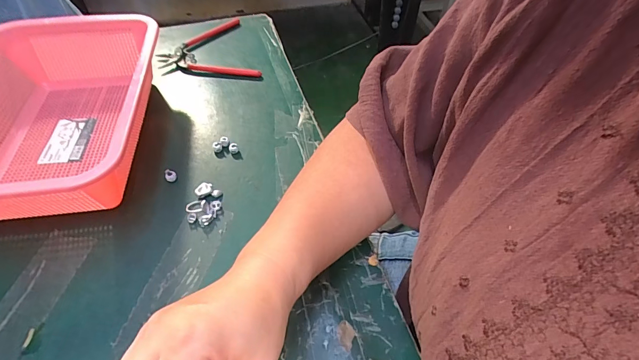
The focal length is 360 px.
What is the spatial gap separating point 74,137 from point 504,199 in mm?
426

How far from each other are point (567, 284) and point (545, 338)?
0.03m

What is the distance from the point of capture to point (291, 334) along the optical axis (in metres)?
0.28

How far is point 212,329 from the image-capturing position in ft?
0.56

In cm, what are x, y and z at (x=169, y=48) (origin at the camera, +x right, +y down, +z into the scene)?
(-22.8, -20.1, 54.4)

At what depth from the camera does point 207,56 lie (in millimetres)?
497

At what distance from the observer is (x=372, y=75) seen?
1.002ft

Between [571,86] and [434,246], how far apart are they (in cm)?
11.9

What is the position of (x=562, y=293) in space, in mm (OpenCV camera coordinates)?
(113, 53, 166)

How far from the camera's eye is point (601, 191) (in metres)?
0.16

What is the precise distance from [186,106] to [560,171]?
432 mm

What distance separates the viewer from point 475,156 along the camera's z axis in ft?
0.70

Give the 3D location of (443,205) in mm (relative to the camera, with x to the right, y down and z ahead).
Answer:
(81, 16, 233)

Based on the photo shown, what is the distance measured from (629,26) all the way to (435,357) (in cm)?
19.9

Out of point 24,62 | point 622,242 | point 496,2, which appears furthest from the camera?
point 24,62

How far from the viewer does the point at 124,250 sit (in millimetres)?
316

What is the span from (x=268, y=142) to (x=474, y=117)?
0.24 metres

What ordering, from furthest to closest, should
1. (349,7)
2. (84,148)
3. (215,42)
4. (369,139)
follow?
1. (349,7)
2. (215,42)
3. (84,148)
4. (369,139)

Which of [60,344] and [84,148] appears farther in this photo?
[84,148]

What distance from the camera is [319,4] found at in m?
2.15

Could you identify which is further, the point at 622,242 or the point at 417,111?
the point at 417,111

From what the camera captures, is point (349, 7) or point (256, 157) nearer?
point (256, 157)

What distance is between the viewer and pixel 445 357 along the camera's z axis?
0.710 ft
